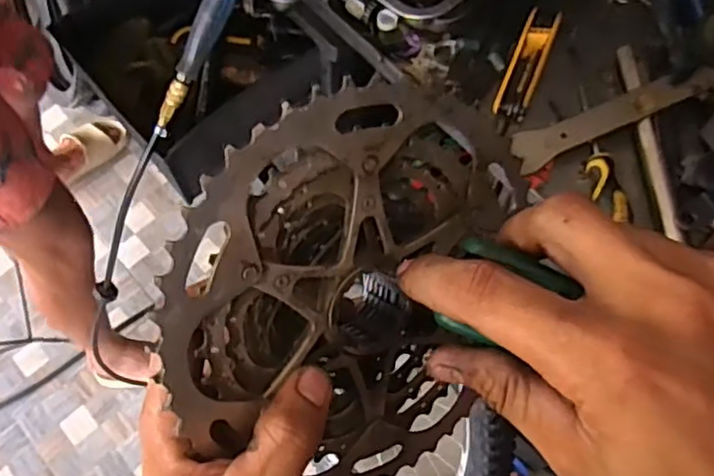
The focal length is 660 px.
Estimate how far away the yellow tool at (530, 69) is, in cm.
69.9
